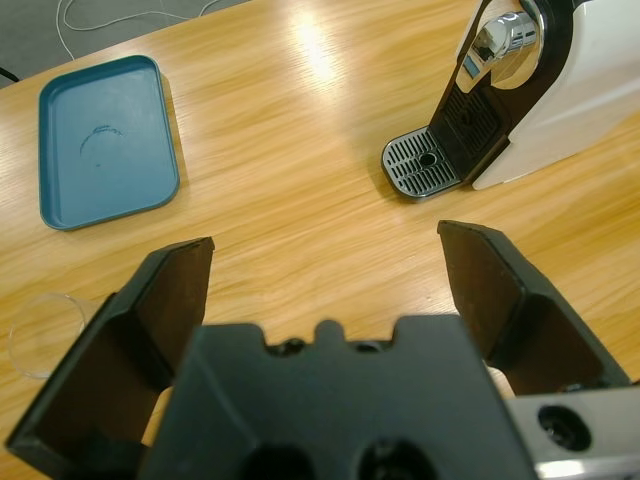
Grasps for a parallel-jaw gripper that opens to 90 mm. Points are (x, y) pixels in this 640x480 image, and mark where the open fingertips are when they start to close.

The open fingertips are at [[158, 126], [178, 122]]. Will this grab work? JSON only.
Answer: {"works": true}

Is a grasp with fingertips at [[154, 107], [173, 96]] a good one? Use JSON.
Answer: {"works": true}

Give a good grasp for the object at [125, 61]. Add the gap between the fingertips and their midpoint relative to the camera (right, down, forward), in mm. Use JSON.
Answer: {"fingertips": [[36, 156], [56, 150]], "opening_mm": 28, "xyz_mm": [-368, -139, 381]}

